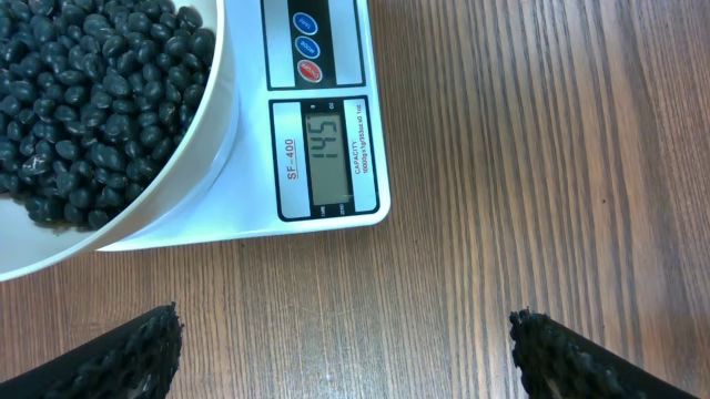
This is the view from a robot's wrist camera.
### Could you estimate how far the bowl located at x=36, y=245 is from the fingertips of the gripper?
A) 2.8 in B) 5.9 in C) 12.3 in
B

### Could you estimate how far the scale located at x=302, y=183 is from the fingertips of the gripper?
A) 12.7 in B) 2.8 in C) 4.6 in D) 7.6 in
C

